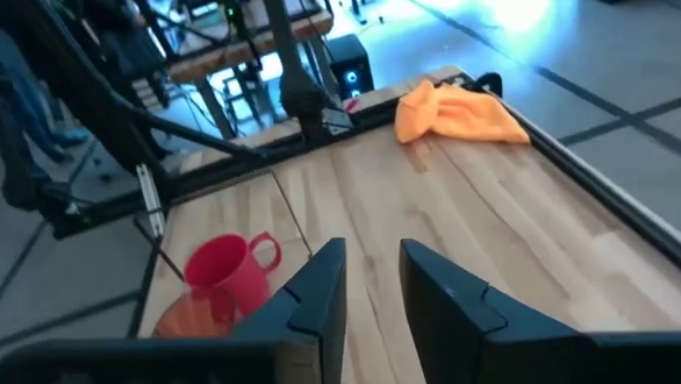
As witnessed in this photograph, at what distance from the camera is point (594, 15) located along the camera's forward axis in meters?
2.942

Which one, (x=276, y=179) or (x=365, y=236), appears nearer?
(x=365, y=236)

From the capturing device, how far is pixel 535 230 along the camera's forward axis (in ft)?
1.771

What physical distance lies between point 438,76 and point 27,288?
107.33 inches

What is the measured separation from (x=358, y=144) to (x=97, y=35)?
5.172 feet

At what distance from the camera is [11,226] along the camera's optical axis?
3.001m

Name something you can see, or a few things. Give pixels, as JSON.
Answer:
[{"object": "red mug", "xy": [229, 267]}]

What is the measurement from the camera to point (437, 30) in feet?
11.703

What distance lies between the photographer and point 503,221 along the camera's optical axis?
1.863ft

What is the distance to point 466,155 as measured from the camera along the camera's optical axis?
70.8cm

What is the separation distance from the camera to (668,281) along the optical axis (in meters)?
0.435

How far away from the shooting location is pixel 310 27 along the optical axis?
1.704 meters

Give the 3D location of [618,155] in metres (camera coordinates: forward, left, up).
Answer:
(1.766, -1.323, 0.174)

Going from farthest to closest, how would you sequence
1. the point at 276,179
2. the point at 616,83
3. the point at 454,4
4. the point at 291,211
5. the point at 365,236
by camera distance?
the point at 454,4 → the point at 616,83 → the point at 276,179 → the point at 291,211 → the point at 365,236

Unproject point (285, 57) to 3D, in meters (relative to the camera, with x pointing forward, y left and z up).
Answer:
(0.773, 0.113, 0.274)

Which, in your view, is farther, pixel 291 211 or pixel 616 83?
pixel 616 83

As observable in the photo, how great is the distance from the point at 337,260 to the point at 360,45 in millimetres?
2500

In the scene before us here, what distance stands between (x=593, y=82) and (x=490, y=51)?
876 millimetres
